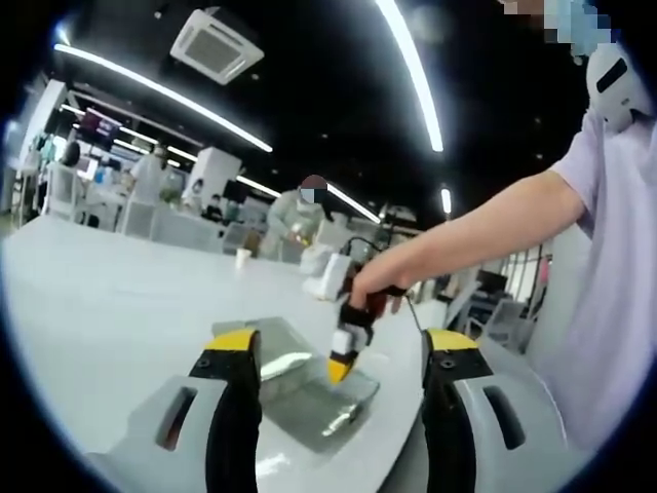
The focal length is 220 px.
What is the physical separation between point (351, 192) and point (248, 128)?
2925 millimetres

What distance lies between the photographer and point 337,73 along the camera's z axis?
195.1cm

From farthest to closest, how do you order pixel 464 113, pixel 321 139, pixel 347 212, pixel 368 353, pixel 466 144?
pixel 347 212 → pixel 321 139 → pixel 466 144 → pixel 464 113 → pixel 368 353

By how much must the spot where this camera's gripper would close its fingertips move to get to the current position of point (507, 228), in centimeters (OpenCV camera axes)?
(17.0, -6.0, 4.1)

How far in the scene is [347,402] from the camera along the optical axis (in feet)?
0.86

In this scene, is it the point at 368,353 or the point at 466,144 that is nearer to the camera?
the point at 368,353

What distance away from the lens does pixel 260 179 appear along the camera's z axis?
16.527 ft

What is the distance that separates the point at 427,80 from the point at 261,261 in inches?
87.17

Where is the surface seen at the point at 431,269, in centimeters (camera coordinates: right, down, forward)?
(10.8, 3.6, 23.0)

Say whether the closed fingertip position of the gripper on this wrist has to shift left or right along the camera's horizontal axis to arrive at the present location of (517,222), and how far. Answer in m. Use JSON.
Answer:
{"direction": "right", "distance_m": 0.178}

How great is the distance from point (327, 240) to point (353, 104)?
6.783 feet

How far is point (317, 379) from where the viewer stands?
1.041 ft

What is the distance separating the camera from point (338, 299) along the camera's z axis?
0.910 ft

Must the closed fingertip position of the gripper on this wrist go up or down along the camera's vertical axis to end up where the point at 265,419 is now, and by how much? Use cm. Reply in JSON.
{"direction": "down", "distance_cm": 17.8}

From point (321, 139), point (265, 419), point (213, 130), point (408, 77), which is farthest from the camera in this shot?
point (213, 130)

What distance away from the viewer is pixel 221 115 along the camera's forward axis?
297.1 cm

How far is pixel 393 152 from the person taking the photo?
3.37 metres

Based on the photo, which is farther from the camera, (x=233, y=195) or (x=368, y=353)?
(x=233, y=195)

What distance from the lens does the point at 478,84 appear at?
4.767 feet

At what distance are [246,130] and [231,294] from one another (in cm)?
382.8

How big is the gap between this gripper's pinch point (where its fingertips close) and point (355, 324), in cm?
15.2

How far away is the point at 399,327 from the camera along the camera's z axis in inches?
29.95

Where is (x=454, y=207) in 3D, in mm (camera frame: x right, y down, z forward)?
(2820, -717, 4670)

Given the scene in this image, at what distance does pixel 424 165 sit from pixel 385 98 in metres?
1.63

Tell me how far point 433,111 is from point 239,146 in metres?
4.38

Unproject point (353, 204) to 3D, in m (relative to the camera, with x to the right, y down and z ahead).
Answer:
(0.428, -0.830, 5.447)

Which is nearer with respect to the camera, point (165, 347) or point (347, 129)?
point (165, 347)
